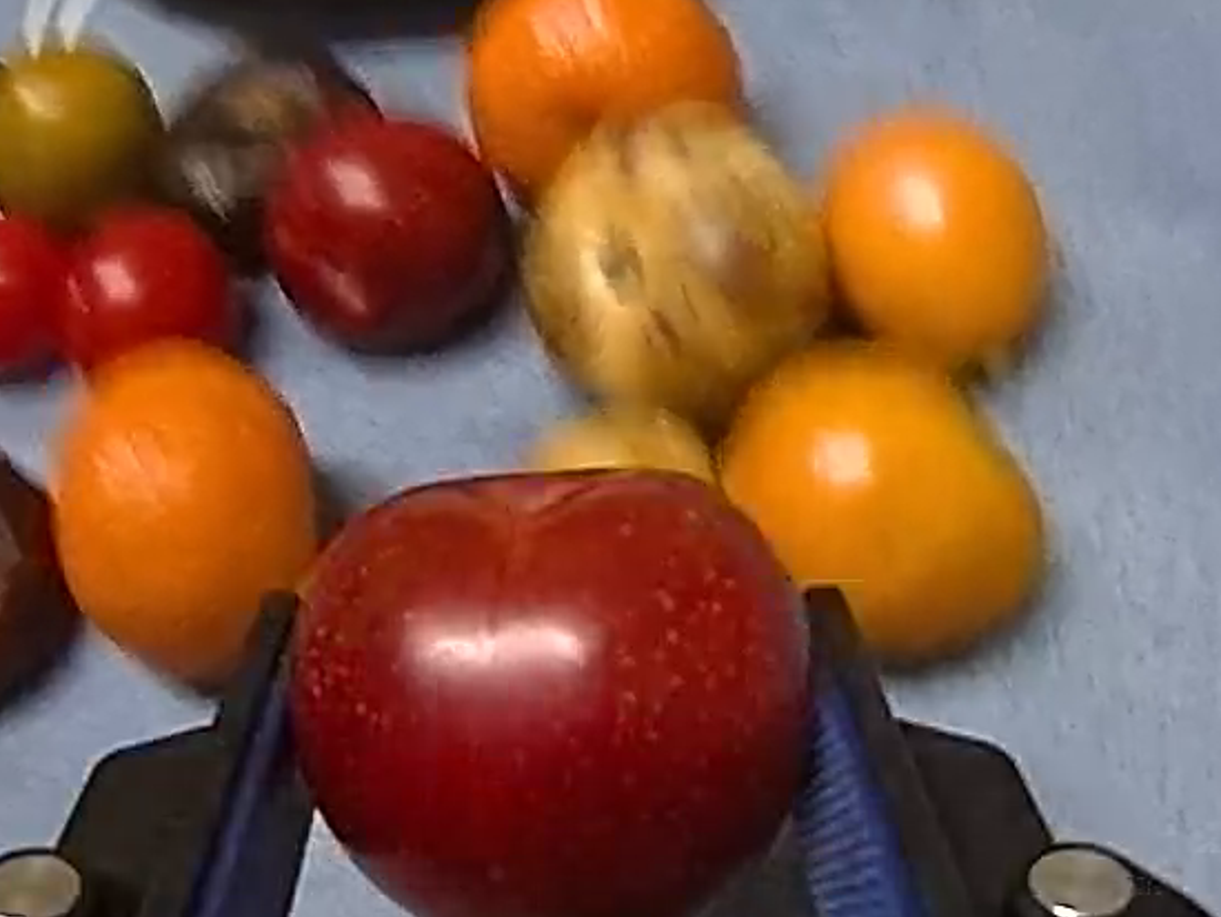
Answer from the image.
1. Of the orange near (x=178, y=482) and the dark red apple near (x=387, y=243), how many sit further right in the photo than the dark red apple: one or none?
None.
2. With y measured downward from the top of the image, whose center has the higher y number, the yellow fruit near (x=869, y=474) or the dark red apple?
The yellow fruit.
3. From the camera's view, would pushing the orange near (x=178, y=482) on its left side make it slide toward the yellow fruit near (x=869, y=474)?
Yes.
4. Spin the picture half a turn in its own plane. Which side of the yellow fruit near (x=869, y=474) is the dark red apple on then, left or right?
Right.
